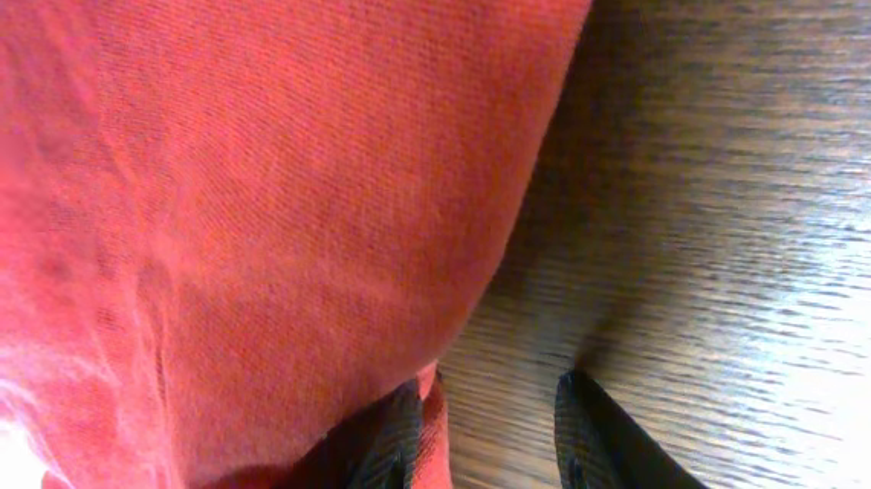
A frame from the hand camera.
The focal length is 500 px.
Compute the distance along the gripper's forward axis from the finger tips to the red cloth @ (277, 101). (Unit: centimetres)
Estimated 0.9 cm.
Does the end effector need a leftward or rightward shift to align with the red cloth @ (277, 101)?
It's left for the red cloth @ (277, 101).
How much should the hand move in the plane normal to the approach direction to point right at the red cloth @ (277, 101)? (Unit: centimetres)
You'd move 3.4 cm left and 5.4 cm up.
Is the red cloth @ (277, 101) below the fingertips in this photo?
No.
